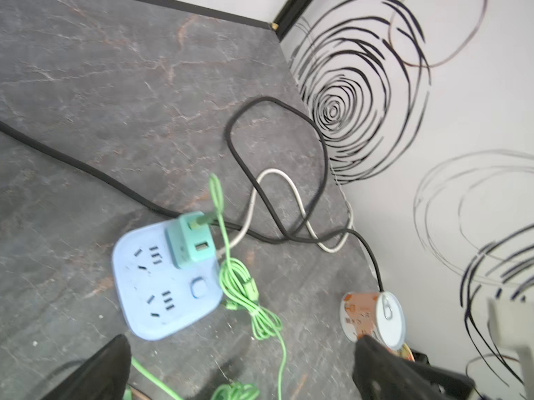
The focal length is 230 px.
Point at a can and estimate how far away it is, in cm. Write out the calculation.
Location: (371, 321)
Edges: (340, 321), (404, 321)
Size in the image = 404 - 340 = 64 px
Actual size ≈ 9.6 cm
Depth = focal length * actual size / size in the image = 230 * 9.6 / 64 = 34.5 cm
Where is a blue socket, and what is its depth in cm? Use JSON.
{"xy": [157, 302], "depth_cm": 21.6}
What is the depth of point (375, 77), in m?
0.426
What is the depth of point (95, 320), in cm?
21.3
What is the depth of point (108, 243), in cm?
23.3
